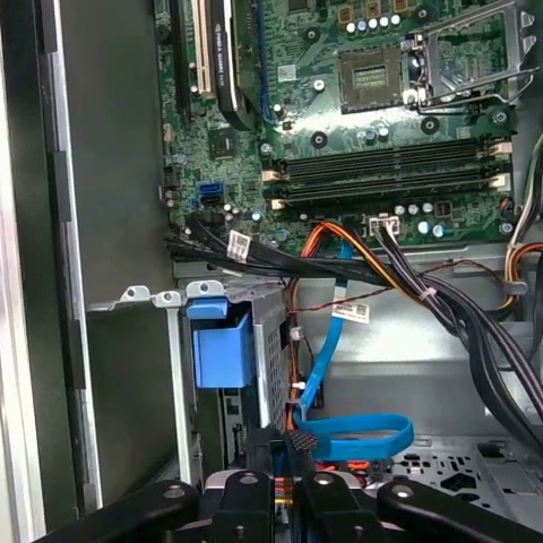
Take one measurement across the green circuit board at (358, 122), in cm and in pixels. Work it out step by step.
True span: about 24.8 cm
Edge pixels: (163, 132), (514, 115)
Span in pixels = sqrt((514 - 163)^2 + (132 - 115)^2) = 351 px
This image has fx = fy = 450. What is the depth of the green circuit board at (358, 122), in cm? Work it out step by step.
Distance = focal length * true span / span in pixels = 450 * 24.8 / 351 = 31.8 cm
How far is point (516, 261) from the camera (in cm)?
27.8
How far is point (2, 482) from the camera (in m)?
0.43
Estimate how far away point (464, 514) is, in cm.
10.0
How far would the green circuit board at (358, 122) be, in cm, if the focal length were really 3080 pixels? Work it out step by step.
Distance = focal length * true span / span in pixels = 3080 * 24.8 / 351 = 217.6 cm
